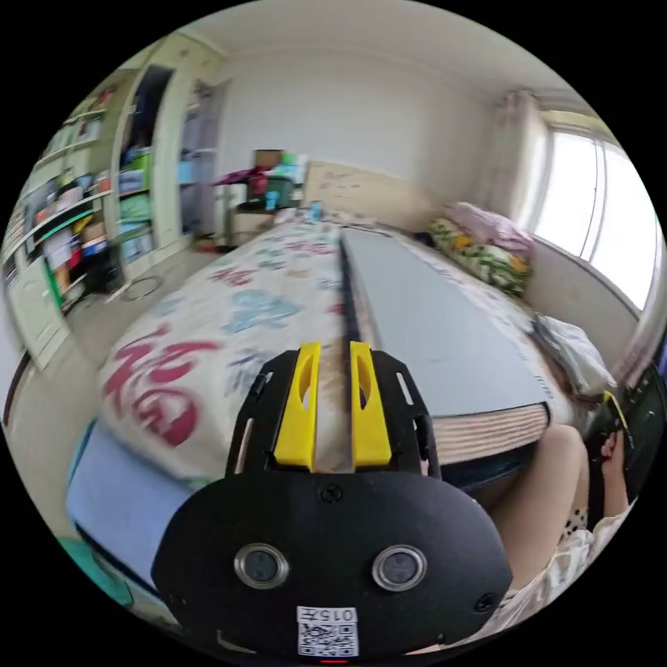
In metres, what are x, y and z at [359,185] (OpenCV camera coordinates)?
(0.299, -1.896, 1.935)

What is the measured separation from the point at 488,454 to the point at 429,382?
0.174 metres

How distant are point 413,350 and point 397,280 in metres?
0.380

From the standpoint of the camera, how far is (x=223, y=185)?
1.552 meters

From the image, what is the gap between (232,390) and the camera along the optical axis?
10.05 inches

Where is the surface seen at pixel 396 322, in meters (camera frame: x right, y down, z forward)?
(0.145, -0.042, 0.447)

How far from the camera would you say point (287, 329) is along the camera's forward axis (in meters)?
0.389

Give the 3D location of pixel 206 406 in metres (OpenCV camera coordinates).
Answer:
(-0.178, 0.091, 0.229)

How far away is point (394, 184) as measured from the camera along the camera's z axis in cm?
191.4

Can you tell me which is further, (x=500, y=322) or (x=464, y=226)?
(x=464, y=226)

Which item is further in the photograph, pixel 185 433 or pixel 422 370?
pixel 422 370

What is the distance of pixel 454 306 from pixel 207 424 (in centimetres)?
73.5

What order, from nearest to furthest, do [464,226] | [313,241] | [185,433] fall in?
[185,433] → [313,241] → [464,226]

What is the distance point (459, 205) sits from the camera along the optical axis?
5.000 feet

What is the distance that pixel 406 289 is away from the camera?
2.030 ft

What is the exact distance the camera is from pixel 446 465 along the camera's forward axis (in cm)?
22.9

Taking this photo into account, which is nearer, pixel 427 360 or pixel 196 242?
pixel 427 360

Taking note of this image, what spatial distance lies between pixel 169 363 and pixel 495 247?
79.98 inches

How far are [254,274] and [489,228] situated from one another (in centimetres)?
183.3

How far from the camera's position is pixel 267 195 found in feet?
5.672

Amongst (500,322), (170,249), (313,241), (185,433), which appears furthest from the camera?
(170,249)

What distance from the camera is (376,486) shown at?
0.155 feet

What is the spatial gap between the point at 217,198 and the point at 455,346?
263.6 cm
